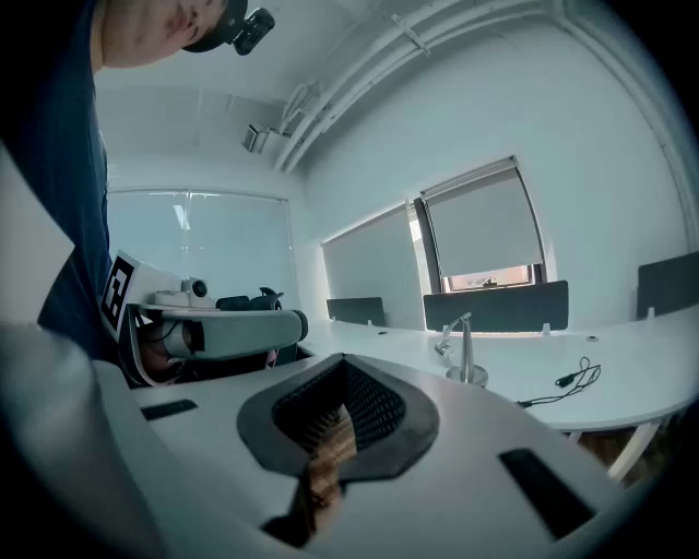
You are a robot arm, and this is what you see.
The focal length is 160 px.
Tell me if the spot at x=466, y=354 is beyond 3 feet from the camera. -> no
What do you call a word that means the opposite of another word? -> It is called an antonym.
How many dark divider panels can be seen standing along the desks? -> Three
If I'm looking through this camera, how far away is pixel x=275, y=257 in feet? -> about 5.9 feet
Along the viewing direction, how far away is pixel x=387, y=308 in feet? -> about 4.8 feet
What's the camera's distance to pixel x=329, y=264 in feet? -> about 6.8 feet
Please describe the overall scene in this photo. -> This is a wide fisheye view of a white-walled office with long white desks, covered windows and pipes near the ceiling. A person in dark blue clothing stands at the left, near a grey and white device with a black-and-white square marker. A slim silver stand and a loose cord are on the desk at the right.
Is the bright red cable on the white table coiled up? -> The cable is black, not red.
